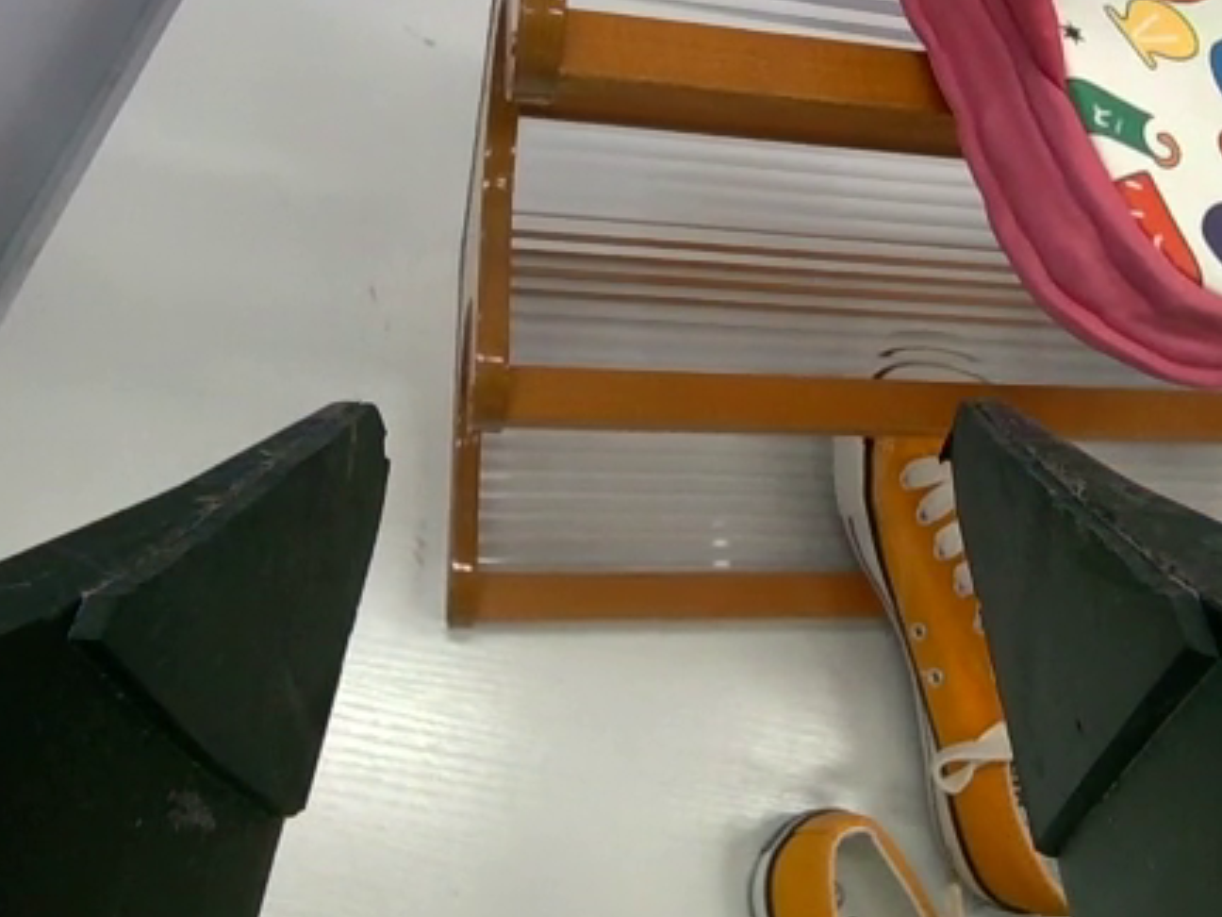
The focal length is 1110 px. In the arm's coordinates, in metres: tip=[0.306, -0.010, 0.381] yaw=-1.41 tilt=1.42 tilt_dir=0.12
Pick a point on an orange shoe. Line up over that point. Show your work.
Orange shoe: pixel (835, 892)
Where the gripper would land: (476, 773)
Gap right in the image: about 0.136 m
Gap up in the image: about -0.045 m
Image right, in the arm's axes = (cos(yaw), sin(yaw)) = (cos(-1.41), sin(-1.41)) = (0.160, -0.987)
Image up, in the arm's axes = (-sin(yaw), cos(yaw)) = (0.987, 0.160)
Move = gap right * image right + gap up * image up = 0.136 * (0.160, -0.987) + (-0.045) * (0.987, 0.160) = (-0.023, -0.141) m
Goal = tip + move = (0.306, -0.010) + (-0.023, -0.141) = (0.283, -0.151) m
Length of the move = sqrt((-0.023)^2 + (-0.141)^2) = 0.143 m
Lined up before moving (within 0.02 m)? 0.143 >= 0.02, so no
